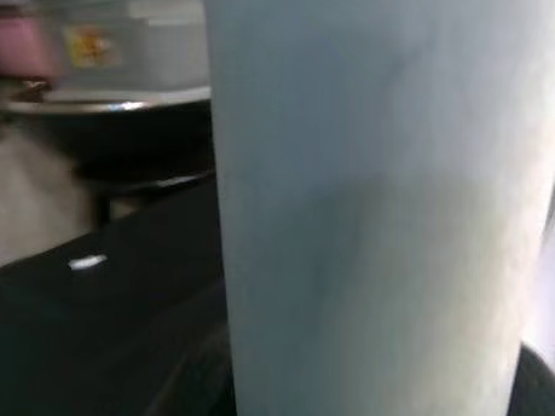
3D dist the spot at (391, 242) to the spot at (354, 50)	2.0 centimetres
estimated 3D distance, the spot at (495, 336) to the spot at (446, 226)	1.4 centimetres
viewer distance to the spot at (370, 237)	5.2 centimetres
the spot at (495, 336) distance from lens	5.4 centimetres
